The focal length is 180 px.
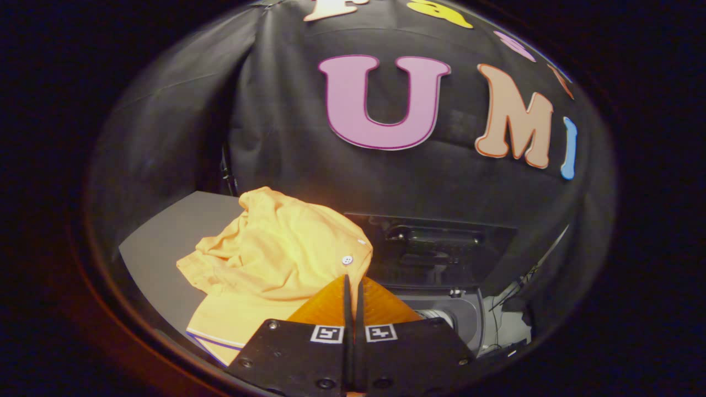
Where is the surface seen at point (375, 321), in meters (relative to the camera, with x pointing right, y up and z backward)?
(0.010, -0.069, -0.076)

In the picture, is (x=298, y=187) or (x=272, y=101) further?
(x=298, y=187)

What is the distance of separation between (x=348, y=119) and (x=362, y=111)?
0.040 m

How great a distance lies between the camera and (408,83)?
29.6cm

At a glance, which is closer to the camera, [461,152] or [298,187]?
[461,152]

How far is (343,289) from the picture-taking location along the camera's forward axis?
11.5cm

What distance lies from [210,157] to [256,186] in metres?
0.189

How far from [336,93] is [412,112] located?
0.596 feet

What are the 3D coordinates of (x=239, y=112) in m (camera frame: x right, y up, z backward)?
(-0.313, 0.284, -0.341)

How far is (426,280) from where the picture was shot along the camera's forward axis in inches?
14.90

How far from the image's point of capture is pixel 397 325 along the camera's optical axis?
6.6 cm

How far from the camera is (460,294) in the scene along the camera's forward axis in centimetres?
32.9

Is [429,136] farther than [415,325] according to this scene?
Yes

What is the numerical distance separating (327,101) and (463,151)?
348 millimetres

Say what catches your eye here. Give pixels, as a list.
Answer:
- crumpled orange polo shirt (276, 259)
- grey table (165, 237)
- open washing machine (463, 308)

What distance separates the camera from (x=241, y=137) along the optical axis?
15.46 inches

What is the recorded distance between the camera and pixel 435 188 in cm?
42.5

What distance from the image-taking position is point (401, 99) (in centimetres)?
32.4
